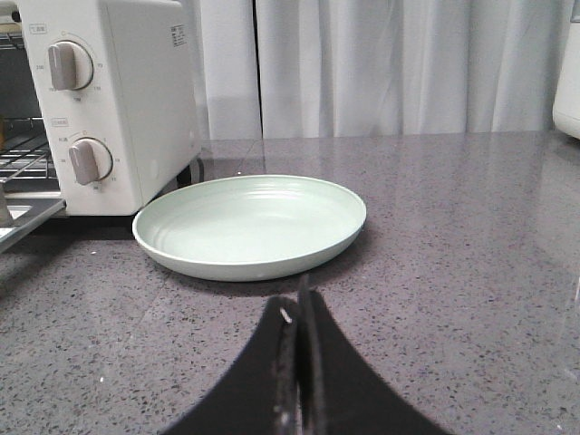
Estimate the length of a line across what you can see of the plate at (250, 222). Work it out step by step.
True span ≈ 18.1 cm
Opposite edges: (131, 228), (362, 228)
Apparent span = 362 - 131 = 231 px
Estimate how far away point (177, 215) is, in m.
0.421
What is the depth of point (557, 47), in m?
0.681
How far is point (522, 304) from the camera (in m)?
0.287
